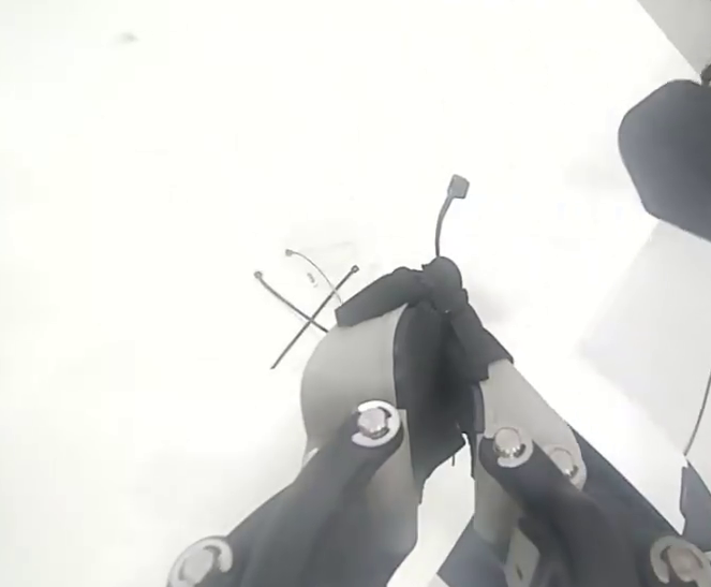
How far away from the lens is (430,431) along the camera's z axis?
116mm

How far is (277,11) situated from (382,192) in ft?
0.547

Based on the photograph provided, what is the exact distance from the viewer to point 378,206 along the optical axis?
395mm

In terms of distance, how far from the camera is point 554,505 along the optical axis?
0.236ft

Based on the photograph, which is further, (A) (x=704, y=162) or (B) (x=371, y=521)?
(A) (x=704, y=162)

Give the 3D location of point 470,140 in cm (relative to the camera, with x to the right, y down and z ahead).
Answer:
(11.1, -13.8, 42.9)

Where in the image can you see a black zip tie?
[459, 186]

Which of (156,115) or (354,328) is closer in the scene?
(354,328)

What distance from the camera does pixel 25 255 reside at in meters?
0.340

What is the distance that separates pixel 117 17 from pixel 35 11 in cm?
4.6

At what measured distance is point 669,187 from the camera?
13.4 centimetres

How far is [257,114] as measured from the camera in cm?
39.4

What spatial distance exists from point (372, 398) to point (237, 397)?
24.9 cm

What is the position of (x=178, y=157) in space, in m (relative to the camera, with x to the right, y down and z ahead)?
(-0.114, -0.093, 0.374)

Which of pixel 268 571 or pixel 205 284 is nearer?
pixel 268 571

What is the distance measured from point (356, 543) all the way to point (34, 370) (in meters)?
0.305

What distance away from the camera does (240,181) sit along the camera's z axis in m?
0.378

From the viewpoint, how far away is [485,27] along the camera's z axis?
46.5 centimetres
